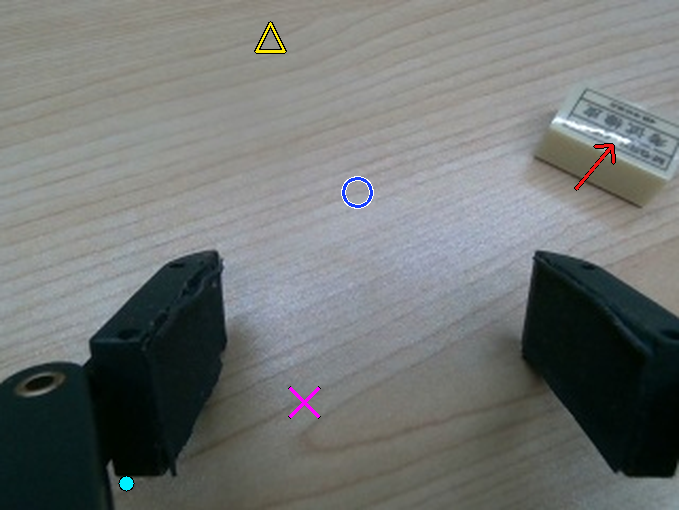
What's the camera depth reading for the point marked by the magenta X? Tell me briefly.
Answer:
About 3.9 inches.
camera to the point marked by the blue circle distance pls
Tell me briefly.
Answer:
5.0 inches or so.
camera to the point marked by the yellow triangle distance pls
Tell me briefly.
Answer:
6.3 inches or so.
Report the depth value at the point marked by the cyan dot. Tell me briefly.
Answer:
Approximately 3.4 inches.
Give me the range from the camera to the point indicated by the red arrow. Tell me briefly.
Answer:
Somewhere near 4.7 inches.
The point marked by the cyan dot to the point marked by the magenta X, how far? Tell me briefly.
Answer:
~1.5 inches
